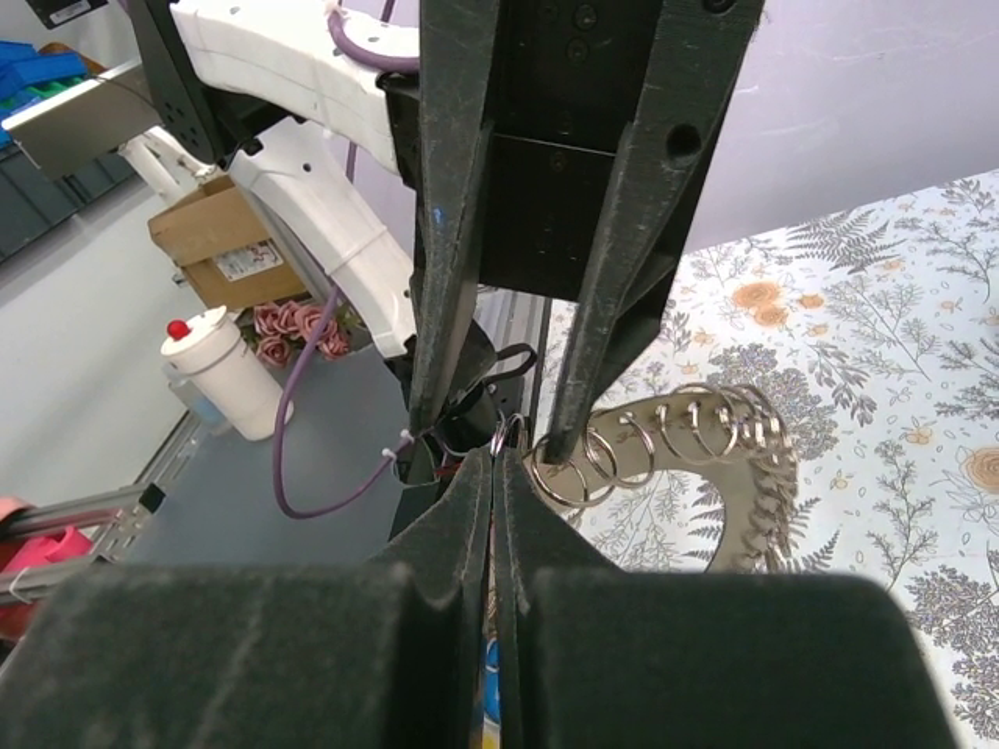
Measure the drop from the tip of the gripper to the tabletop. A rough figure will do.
Roughly 29 centimeters.

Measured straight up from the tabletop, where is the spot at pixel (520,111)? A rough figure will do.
Roughly 34 centimeters.

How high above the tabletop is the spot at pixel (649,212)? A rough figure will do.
Roughly 32 centimeters.

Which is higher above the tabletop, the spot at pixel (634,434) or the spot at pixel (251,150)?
The spot at pixel (251,150).

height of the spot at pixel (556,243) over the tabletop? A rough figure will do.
Roughly 30 centimeters.

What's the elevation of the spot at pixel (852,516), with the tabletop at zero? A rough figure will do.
Roughly 0 centimeters.

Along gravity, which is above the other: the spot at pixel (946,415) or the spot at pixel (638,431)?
The spot at pixel (638,431).

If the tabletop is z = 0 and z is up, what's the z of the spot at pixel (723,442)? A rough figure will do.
Roughly 25 centimeters.

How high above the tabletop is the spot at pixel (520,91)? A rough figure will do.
Roughly 35 centimeters.

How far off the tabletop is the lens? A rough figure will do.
Roughly 38 centimeters.

